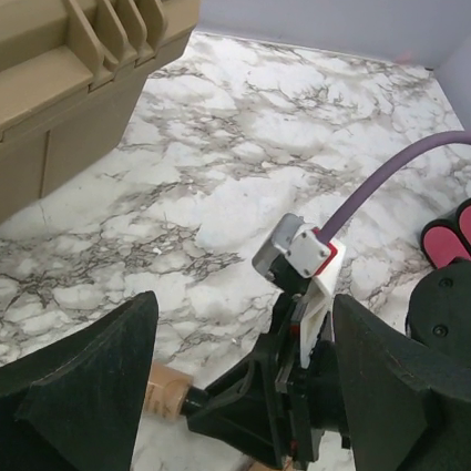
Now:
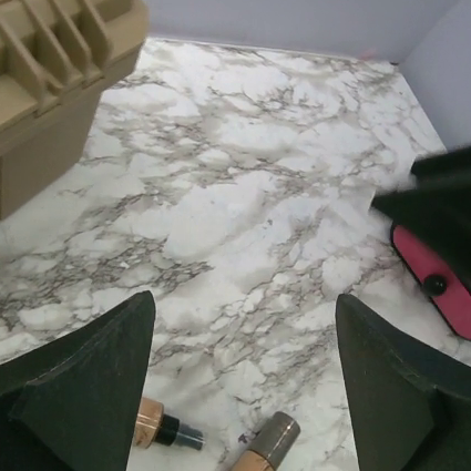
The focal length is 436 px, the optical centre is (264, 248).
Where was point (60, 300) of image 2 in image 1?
[93, 281]
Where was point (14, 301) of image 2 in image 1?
[50, 279]
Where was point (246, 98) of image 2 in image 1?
[282, 94]
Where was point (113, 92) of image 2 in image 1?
[153, 81]
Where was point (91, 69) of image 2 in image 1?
[144, 47]
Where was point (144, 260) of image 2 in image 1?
[176, 248]
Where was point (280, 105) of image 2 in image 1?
[315, 104]
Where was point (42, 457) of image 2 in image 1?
on the gripper
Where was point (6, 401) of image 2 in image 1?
on the gripper
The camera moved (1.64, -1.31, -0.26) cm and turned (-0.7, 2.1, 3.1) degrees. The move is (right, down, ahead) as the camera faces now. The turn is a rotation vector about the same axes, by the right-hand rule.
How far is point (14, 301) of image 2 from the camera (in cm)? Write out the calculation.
Match in image 1: (50, 279)
Lens distortion: small
Corrected for the turn = (50, 279) rotated by (0.7, -2.1, -3.1) degrees = (32, 286)
Parallax in x = 32 - 14 = 18 px
Pixels from centre = 32 - 264 = -232 px
Depth = (focal length * move right - pixels from centre * move ahead) / parallax = (436 * 1.64 - (-232) * (-0.26)) / 18 = (715.04 - 60.32) / 18 = 654.72 / 18 = 36.4 cm
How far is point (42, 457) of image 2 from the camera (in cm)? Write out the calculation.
Match in image 1: it moves with the camera, so can't triangulate
Depth by eye ≈ 7.5 cm
